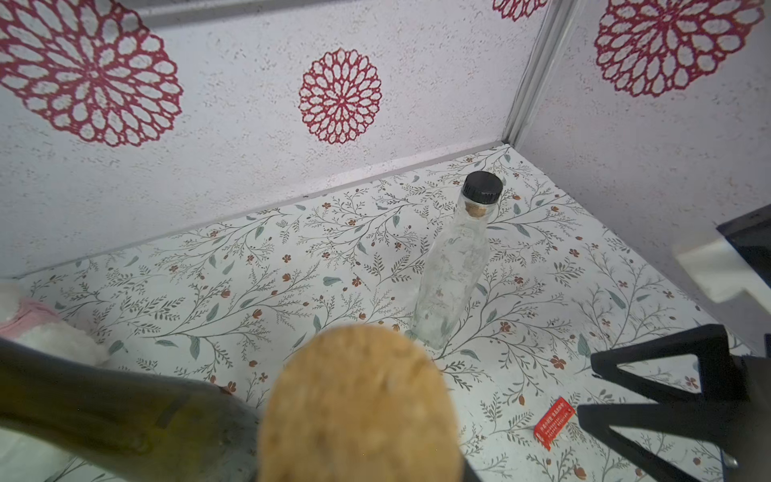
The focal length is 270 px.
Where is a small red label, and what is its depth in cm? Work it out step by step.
Position in the image: (560, 412)
Endpoints: (540, 441), (566, 402)
Apparent span = √((566 − 540)² + (441 − 402)²) = 47 px
Real span ≈ 6.2 cm
Distance = focal length × real span / apparent span = 270 × 6.2 / 47 = 35.6 cm
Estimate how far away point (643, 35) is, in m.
0.439
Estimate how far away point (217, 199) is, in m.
0.584
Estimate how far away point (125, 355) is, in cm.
41.0
